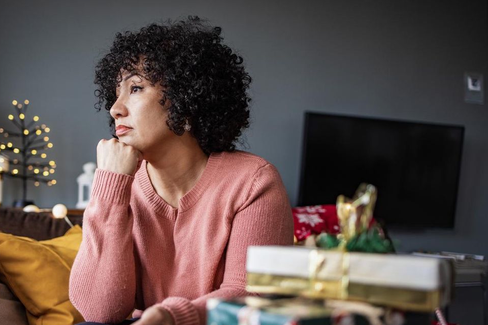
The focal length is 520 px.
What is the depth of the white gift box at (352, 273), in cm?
51.3
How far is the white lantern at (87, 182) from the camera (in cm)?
310.7
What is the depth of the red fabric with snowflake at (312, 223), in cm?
232.2
